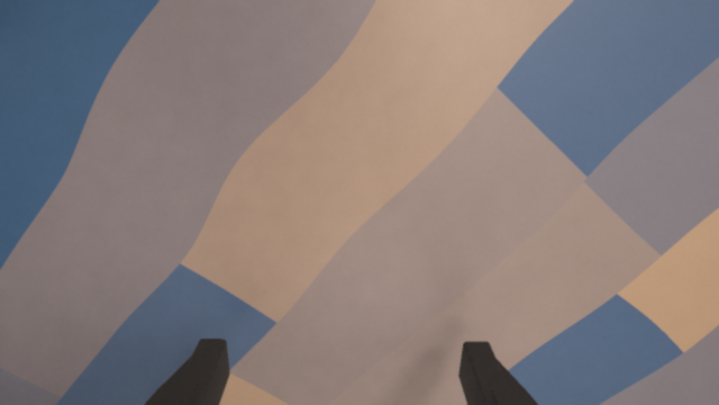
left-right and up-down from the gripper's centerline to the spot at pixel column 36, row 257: left 8.3 cm, then up 2.5 cm
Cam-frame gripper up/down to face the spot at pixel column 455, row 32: up
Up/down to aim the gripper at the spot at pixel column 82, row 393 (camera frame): down
